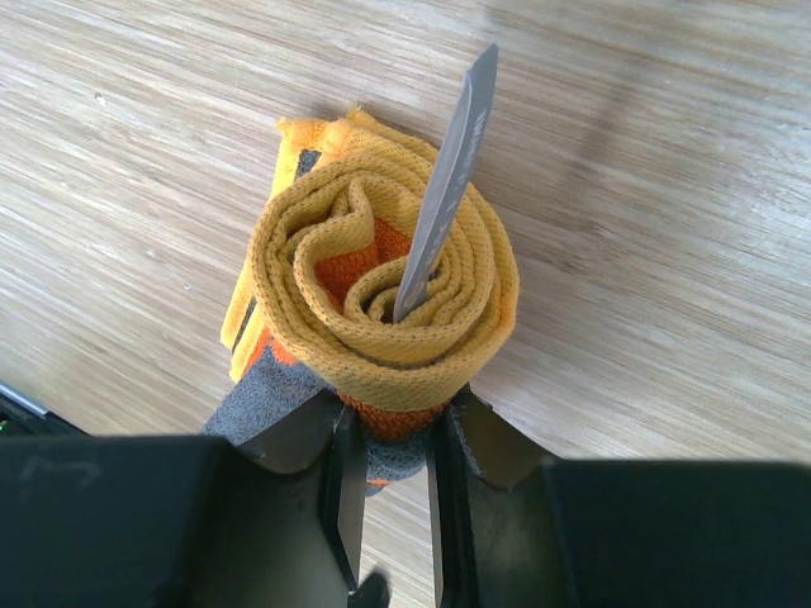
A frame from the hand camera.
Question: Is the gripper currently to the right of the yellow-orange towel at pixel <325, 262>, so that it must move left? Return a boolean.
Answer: True

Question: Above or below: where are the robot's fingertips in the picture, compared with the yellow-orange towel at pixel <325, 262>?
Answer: Below

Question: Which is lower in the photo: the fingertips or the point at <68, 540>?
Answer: The point at <68, 540>

